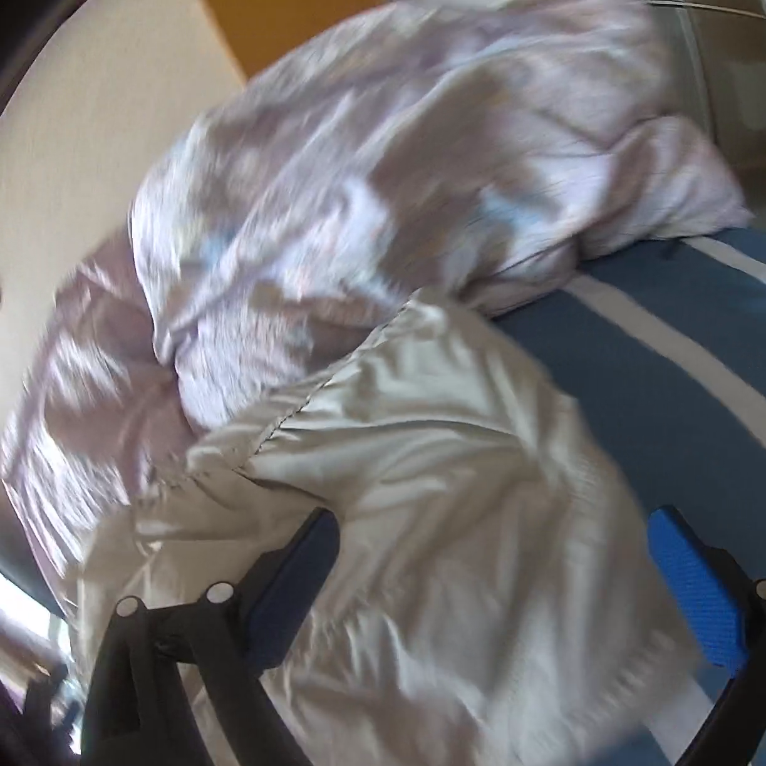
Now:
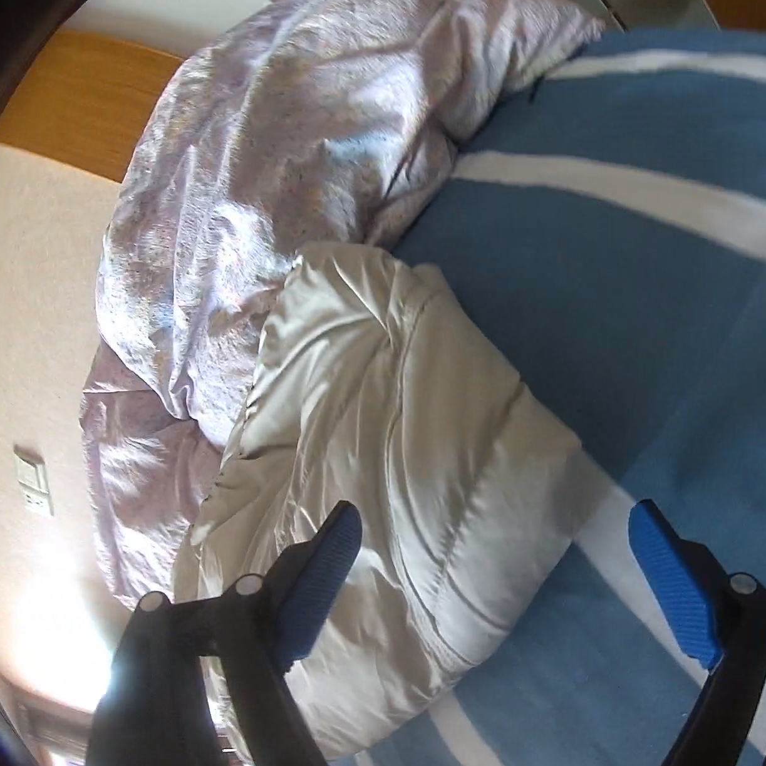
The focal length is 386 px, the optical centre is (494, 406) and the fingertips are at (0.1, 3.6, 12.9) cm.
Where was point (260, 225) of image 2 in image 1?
[380, 230]
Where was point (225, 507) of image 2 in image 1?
[206, 521]
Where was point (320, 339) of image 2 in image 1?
[440, 427]
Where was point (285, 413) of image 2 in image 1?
[340, 470]
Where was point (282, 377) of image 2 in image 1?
[359, 433]
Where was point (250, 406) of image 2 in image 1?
[285, 429]
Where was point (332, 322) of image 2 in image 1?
[464, 418]
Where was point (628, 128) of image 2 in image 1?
[755, 344]
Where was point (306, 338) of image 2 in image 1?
[419, 415]
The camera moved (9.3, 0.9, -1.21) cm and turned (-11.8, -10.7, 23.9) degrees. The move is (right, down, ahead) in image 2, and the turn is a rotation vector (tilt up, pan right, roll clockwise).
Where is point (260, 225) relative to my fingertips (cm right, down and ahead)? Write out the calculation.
In image 1: (380, 230)
Lens distortion: too large to triangulate
Depth by eye ≈ 22.8 cm
Right of the camera ≈ -17.7 cm
Down from the camera ≈ -13.7 cm
From the fingertips = (right, down, depth) − fingertips = (-17.7, -13.7, 22.8) − (0.1, 3.6, 12.9) = (-17.8, -17.3, 9.9) cm
Between the fingers? no
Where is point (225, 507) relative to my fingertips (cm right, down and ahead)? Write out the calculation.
In image 1: (206, 521)
Lens distortion: too large to triangulate
Depth by eye ≈ 21.3 cm
Right of the camera ≈ -18.7 cm
Down from the camera ≈ 7.0 cm
From the fingertips = (right, down, depth) − fingertips = (-18.7, 7.0, 21.3) − (0.1, 3.6, 12.9) = (-18.8, 3.4, 8.4) cm
Between the fingers? no
